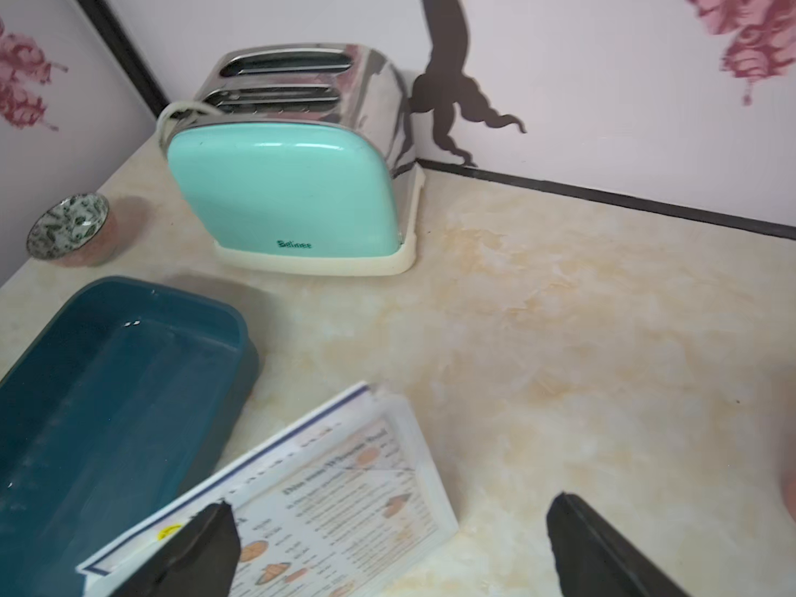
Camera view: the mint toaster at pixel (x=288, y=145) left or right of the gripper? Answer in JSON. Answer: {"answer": "left"}
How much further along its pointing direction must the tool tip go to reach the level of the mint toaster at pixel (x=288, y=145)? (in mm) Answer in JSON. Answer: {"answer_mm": 309}
